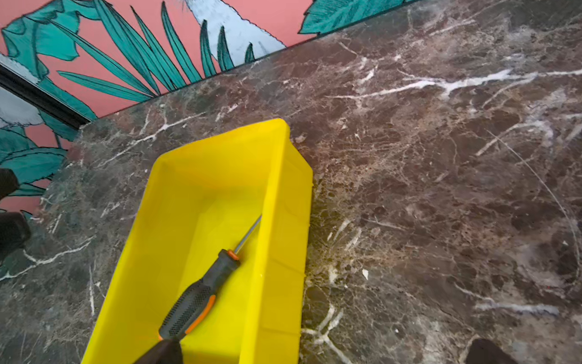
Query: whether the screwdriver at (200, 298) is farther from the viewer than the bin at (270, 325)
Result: Yes.
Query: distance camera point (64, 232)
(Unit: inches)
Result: 22.2 in.
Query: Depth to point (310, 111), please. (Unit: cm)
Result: 36.3 cm.
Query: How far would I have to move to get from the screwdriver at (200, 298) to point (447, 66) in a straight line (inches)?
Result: 12.9 in.
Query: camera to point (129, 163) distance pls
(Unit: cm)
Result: 55.3 cm.
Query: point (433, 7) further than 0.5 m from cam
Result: No.
